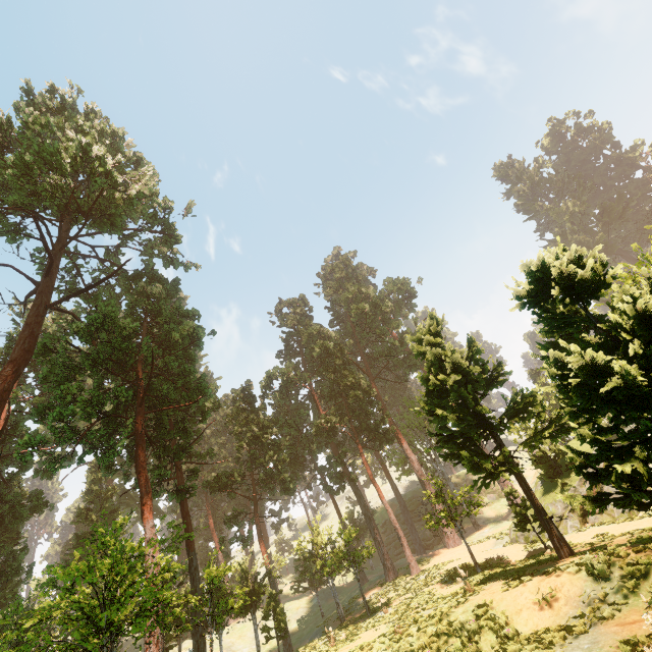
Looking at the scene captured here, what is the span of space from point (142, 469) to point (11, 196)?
23.1 meters

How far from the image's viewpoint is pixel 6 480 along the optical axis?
114 feet

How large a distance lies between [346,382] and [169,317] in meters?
19.3

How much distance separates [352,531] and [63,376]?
2130 centimetres

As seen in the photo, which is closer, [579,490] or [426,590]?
[426,590]

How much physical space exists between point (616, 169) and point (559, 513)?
79.2m

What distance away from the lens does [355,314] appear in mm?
44938

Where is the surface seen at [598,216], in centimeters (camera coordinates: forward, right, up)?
(6638, 5549, 2230)

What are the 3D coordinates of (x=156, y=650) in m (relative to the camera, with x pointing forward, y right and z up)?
(13.74, -7.15, -13.68)

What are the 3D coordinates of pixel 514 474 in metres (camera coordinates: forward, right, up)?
(13.66, 7.92, -6.21)

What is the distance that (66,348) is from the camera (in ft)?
67.2

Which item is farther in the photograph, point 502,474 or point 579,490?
point 579,490

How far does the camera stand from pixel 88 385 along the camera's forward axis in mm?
55844

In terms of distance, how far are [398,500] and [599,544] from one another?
30.7 meters

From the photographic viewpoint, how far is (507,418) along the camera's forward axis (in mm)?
15609

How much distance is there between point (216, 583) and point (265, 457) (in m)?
16.9

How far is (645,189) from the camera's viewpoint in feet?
213

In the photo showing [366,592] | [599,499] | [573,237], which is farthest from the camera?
[573,237]

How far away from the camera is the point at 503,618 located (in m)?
9.41

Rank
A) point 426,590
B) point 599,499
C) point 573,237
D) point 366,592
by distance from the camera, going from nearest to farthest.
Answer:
point 599,499 → point 426,590 → point 366,592 → point 573,237

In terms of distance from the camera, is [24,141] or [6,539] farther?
[6,539]

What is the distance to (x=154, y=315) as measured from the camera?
2953 cm

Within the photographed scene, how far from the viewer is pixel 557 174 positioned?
75812mm
